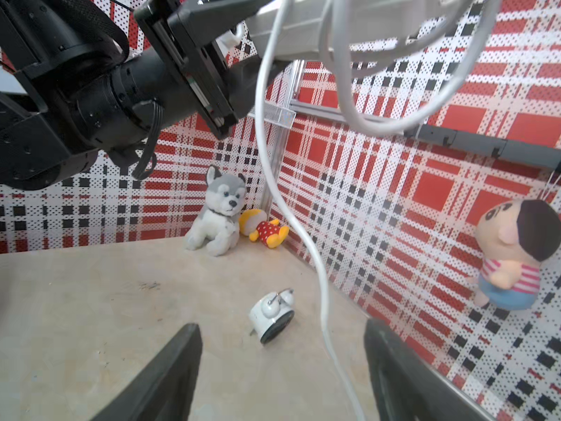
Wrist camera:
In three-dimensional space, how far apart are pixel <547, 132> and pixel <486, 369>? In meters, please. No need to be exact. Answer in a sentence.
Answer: Between pixel <547, 132> and pixel <486, 369>, the distance is 0.45m.
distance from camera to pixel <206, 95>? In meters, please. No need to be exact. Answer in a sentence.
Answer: The camera sees pixel <206, 95> at a depth of 0.19m.
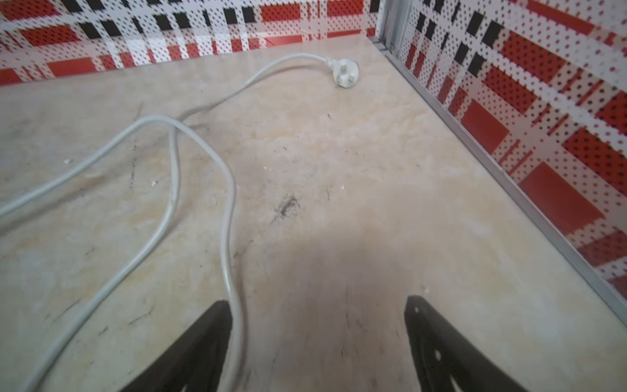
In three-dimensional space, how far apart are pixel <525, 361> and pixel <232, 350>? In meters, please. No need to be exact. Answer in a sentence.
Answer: Between pixel <525, 361> and pixel <232, 350>, the distance is 0.19m.
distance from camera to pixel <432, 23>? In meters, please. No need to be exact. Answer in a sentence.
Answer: The camera sees pixel <432, 23> at a depth of 0.34m.
